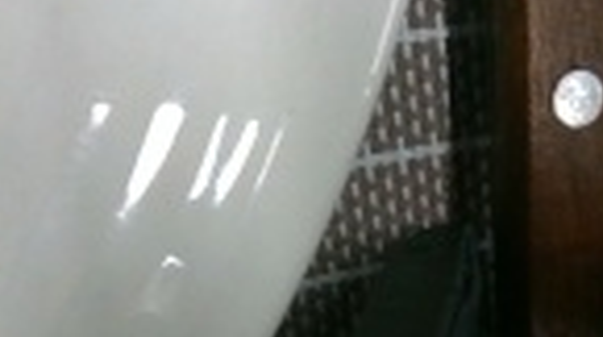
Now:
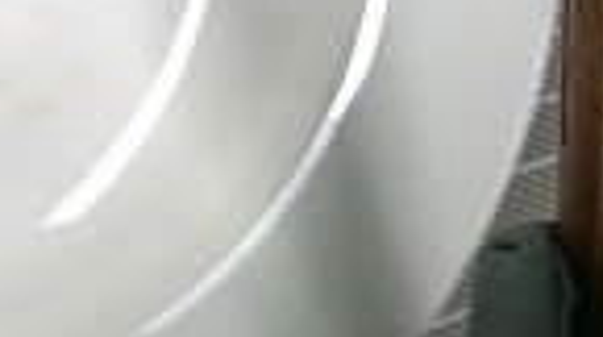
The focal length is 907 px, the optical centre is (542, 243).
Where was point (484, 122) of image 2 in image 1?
[192, 285]
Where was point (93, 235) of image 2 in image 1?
out of view
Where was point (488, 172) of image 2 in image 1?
out of view
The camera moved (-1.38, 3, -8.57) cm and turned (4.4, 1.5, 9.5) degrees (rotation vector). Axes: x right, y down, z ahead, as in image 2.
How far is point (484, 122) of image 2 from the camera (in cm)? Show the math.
Match in image 1: (192, 285)
Lens distortion: small
Without the rotation = (192, 285) rotated by (-4.4, -1.5, -9.5) degrees = (179, 416)
Parallax in x = 179 − 484 = -305 px
Pixels from centre = 179 − 542 = -363 px
Depth = (focal length × move right − pixels from centre × move ahead) / parallax = (907 × (-1.38) − (-363) × (-8.57)) / (-305) = (-1251.66 − 3110.91) / (-305) = -4362.57 / (-305) = 14.3 cm
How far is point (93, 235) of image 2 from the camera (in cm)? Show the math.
Match in image 1: out of view, so can't triangulate
Depth ≈ 13.4 cm
